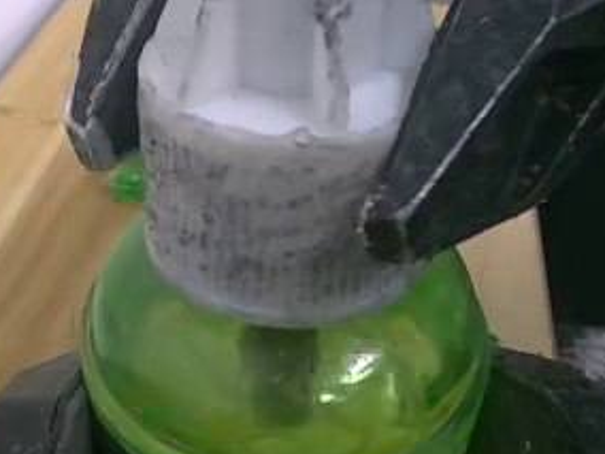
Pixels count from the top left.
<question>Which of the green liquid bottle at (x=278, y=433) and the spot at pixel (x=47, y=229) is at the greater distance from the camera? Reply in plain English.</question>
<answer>Of the green liquid bottle at (x=278, y=433) and the spot at pixel (x=47, y=229), the one farther from the camera is the spot at pixel (x=47, y=229).</answer>
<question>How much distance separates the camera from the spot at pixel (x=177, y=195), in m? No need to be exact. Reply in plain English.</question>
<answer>The range from the camera to the spot at pixel (x=177, y=195) is 0.06 m.</answer>
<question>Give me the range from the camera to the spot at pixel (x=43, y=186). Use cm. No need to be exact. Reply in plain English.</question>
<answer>In this image, the depth of the spot at pixel (x=43, y=186) is roughly 39 cm.</answer>
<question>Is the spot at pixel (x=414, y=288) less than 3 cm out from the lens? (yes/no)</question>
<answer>No</answer>
